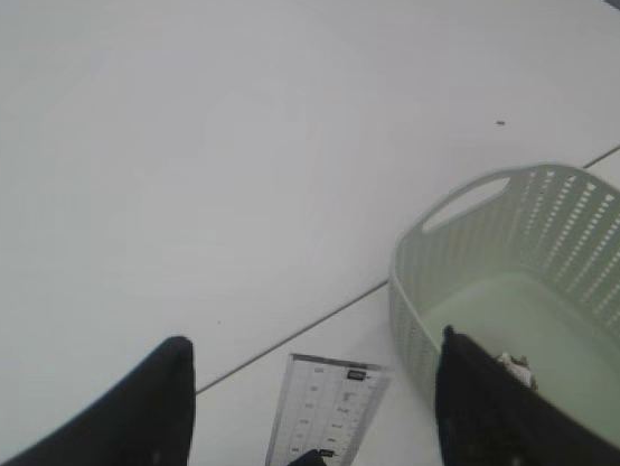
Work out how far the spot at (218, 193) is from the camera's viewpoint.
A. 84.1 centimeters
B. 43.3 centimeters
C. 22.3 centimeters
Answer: B
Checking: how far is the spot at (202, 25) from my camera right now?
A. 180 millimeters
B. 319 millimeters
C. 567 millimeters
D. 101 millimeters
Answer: C
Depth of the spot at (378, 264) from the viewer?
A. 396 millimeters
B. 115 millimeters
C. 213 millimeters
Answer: A
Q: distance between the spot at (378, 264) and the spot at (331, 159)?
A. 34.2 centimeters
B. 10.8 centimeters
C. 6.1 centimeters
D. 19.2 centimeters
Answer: B
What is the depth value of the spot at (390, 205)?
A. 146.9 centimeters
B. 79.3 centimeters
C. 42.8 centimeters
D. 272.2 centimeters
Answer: C
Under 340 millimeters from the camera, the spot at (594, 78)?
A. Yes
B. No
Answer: B
